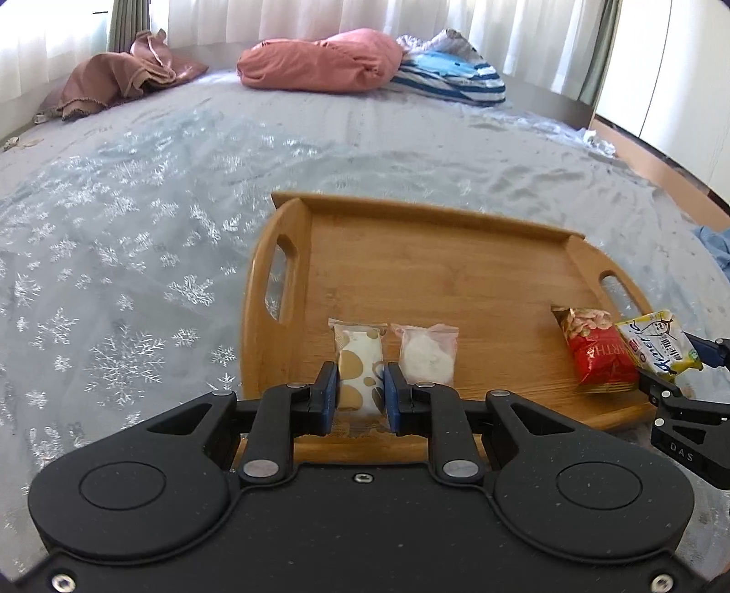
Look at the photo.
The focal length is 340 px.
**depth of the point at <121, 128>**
54.0 centimetres

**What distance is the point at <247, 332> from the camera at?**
17.5 centimetres

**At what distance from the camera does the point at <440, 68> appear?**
102.1 centimetres

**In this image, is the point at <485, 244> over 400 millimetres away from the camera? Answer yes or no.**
No

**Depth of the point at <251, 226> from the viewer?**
29.4 centimetres

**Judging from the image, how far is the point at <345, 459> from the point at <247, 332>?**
8.4 centimetres

